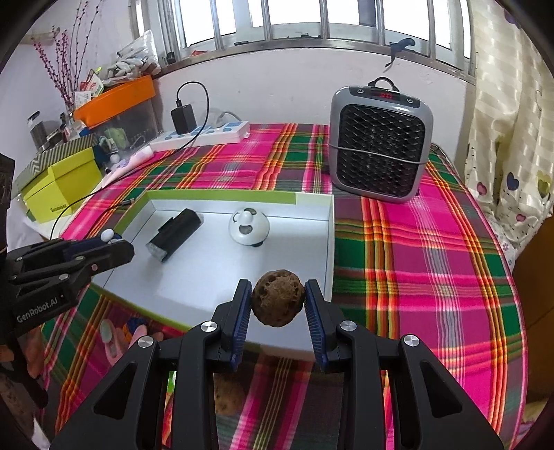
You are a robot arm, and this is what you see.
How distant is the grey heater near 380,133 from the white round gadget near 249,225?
Approximately 16.4 centimetres.
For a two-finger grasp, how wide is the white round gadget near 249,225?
Approximately 4.0 centimetres.
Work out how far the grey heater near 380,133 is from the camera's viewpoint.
Approximately 18.3 centimetres.
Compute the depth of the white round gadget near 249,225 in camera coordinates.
Approximately 20.3 centimetres.
